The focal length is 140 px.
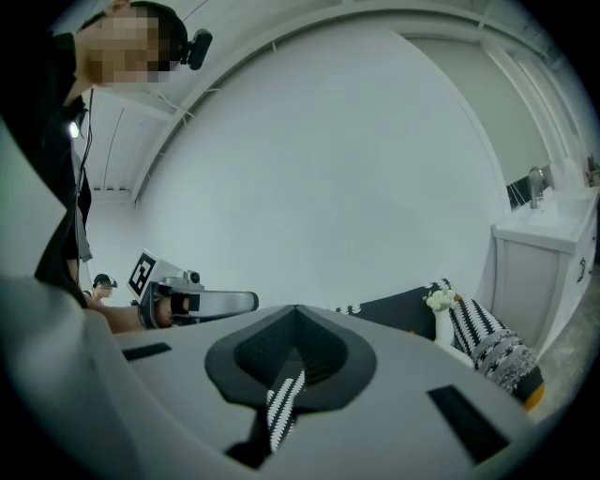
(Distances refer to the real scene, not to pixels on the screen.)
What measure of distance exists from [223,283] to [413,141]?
5.035 feet

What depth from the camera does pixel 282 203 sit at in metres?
0.792

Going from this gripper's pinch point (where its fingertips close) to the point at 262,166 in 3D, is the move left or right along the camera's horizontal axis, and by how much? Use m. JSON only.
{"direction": "left", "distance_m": 0.223}

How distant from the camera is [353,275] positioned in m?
0.702

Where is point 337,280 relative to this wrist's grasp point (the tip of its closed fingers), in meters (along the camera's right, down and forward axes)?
(0.211, 0.183, 0.626)

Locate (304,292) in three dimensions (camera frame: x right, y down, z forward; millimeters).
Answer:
(29, 323, 800)

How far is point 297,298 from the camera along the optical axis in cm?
81.7

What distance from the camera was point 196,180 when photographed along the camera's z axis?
3.331ft

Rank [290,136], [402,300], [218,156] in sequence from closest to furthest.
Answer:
[402,300], [290,136], [218,156]

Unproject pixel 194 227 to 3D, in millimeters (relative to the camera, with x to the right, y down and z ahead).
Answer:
(-902, -84, 1059)

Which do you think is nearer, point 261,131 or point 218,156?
point 261,131

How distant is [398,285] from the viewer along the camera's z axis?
24.66 inches

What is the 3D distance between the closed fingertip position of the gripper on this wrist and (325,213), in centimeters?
65.5

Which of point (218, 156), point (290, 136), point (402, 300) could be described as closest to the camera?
point (402, 300)

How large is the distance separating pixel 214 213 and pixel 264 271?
1.927ft

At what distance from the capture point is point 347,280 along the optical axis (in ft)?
2.344

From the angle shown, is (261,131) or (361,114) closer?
(361,114)

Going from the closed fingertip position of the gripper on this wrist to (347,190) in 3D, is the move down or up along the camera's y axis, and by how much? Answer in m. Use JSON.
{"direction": "up", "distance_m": 0.286}

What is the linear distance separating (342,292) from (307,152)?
0.795 metres

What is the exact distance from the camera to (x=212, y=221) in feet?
3.213

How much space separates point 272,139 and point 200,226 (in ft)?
2.866

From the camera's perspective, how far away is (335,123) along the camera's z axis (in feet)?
2.124

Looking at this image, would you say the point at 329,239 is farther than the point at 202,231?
No

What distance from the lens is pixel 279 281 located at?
0.845 metres

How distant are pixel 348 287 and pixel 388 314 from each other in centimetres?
25.4

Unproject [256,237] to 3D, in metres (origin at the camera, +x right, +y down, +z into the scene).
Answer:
(-0.268, 0.004, 0.866)

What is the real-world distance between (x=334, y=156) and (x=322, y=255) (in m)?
0.532
